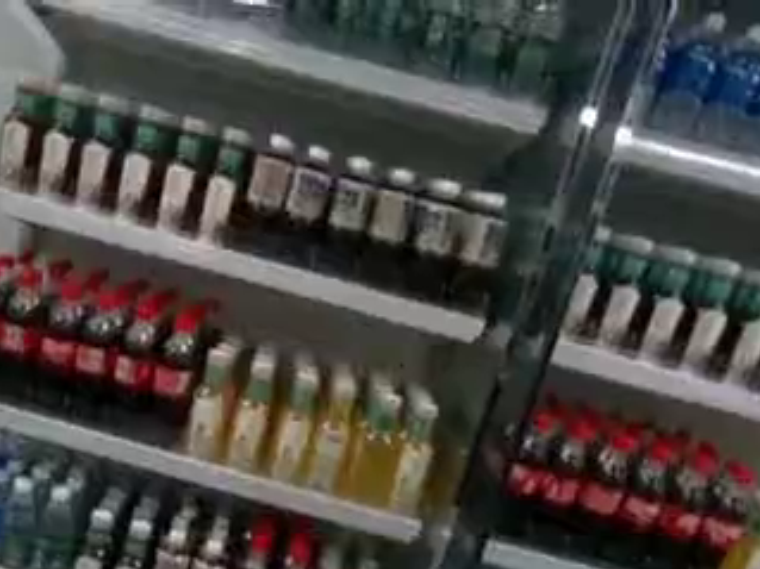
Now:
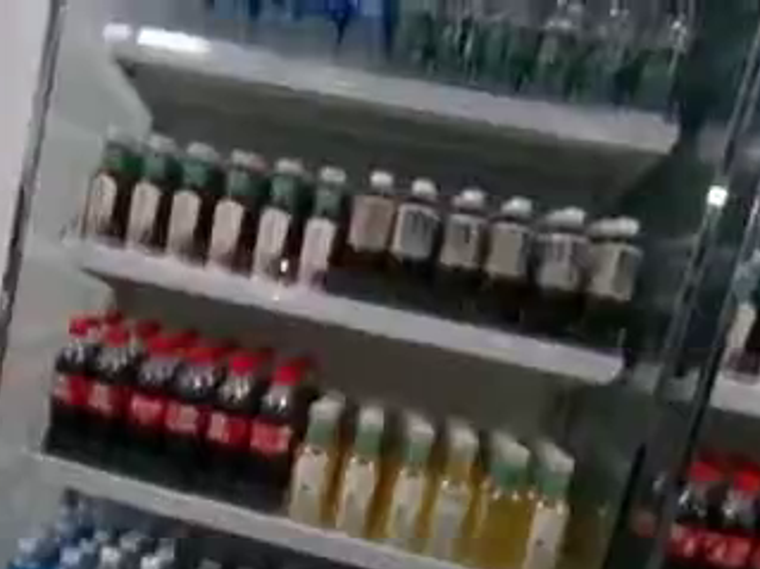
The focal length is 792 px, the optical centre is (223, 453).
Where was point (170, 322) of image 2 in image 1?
[78, 263]
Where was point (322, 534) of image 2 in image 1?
[216, 469]
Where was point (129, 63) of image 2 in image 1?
[43, 6]
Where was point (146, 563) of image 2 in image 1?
[57, 491]
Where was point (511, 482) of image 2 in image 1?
[384, 426]
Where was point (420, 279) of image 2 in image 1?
[313, 239]
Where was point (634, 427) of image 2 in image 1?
[488, 380]
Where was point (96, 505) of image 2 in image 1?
[9, 436]
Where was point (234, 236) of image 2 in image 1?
[141, 189]
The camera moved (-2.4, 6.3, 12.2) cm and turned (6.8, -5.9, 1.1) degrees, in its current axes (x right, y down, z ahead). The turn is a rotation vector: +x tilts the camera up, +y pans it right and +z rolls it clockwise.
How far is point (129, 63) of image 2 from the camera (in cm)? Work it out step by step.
Same point in image 1: (43, 6)
Lens distortion: small
With the camera's turn undone = (43, 6) rotated by (-6.8, 5.9, -1.1) degrees = (128, 132)
Disparity in y = 132 - 63 = 69 px
Pixels from centre = 132 - 453 = -321 px
Depth = (focal length * move down - pixels from centre * move ahead) / disparity = (792 * 6.3 - (-321) * 12.2) / 69 = (4989.6 - (-3916.2)) / 69 = 8905.8 / 69 = 129.1 cm
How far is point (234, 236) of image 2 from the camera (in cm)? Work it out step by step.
Same point in image 1: (141, 189)
Lens distortion: small
With the camera's turn undone = (141, 189) rotated by (-6.8, 5.9, -1.1) degrees = (220, 292)
Disparity in y = 292 - 236 = 56 px
Pixels from centre = 292 - 453 = -161 px
Depth = (focal length * move down - pixels from centre * move ahead) / disparity = (792 * 6.3 - (-161) * 12.2) / 56 = (4989.6 - (-1964.2)) / 56 = 6953.8 / 56 = 124.2 cm
